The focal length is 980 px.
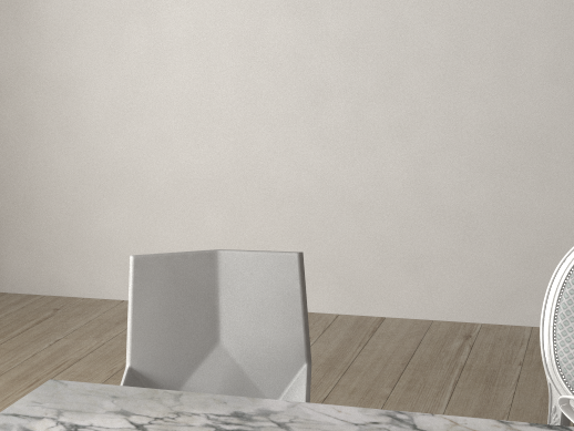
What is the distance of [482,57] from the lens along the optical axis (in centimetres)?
365

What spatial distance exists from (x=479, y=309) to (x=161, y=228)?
4.54ft

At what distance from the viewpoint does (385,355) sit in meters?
3.56

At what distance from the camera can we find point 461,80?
369cm

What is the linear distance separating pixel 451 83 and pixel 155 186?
134 cm

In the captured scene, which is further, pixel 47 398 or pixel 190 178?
pixel 190 178

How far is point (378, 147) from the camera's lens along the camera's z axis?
12.6 ft

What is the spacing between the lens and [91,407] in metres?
1.71

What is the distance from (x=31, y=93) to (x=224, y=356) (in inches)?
99.7

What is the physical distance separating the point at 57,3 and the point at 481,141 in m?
1.88

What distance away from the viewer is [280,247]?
4076 mm

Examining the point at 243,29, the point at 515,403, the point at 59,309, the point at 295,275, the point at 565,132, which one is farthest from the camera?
the point at 59,309

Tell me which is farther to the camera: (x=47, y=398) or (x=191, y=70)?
(x=191, y=70)

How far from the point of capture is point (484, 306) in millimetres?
3845

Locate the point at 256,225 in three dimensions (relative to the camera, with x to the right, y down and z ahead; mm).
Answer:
(-125, 40, 4088)

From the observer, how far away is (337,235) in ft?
13.1

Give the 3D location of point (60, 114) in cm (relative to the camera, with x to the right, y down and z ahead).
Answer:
(-98, -44, 428)

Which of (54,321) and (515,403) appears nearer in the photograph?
(515,403)

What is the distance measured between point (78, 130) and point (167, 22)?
2.08 feet

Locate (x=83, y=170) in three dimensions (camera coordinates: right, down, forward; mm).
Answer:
(-877, -198, 4298)

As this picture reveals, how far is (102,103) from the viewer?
13.8ft

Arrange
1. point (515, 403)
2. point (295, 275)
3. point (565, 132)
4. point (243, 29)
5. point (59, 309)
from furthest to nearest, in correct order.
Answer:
point (59, 309)
point (243, 29)
point (565, 132)
point (515, 403)
point (295, 275)

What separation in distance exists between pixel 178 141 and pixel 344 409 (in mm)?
2608
